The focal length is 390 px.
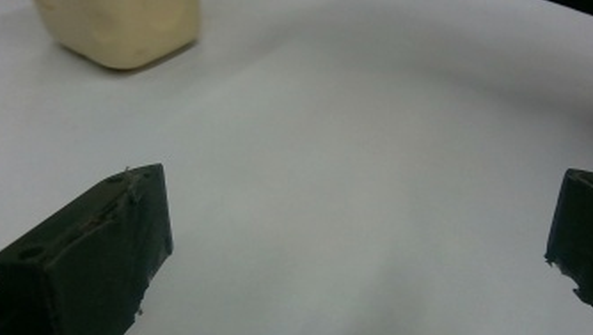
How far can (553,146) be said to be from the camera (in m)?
0.248

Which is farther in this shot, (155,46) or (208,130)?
(155,46)

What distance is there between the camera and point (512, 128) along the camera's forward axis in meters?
0.257

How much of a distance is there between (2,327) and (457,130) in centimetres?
24.9

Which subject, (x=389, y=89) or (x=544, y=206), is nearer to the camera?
(x=544, y=206)

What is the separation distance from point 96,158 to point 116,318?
0.157 meters

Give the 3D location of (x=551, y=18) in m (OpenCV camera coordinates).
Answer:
(0.280, -0.164, 0.401)

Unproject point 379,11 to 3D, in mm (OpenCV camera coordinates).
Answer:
(80, -151, 368)

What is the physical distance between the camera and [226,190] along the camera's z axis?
19.9 centimetres

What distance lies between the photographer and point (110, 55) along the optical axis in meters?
0.247

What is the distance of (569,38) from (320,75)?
28.4 centimetres

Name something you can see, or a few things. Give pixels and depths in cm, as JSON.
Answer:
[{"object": "cream cup", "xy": [116, 7], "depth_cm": 22.6}]

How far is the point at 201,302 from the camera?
0.158 metres

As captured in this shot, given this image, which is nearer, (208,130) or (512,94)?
(208,130)

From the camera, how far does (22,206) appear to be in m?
0.183

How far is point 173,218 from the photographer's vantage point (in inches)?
7.27

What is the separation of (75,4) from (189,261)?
0.555ft

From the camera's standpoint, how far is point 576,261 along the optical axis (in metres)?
0.075
